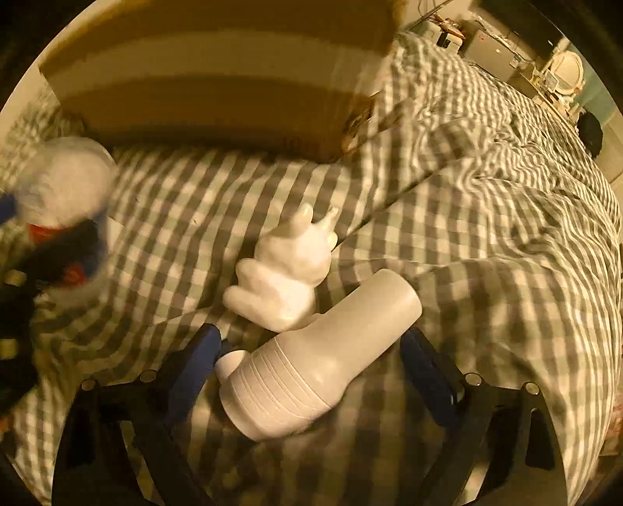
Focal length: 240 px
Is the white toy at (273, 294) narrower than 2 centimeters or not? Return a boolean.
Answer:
False
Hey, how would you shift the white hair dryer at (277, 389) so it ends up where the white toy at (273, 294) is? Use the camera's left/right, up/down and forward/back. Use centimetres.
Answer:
Left: 0.6 centimeters, up: 3.2 centimeters, forward: 3.4 centimeters.
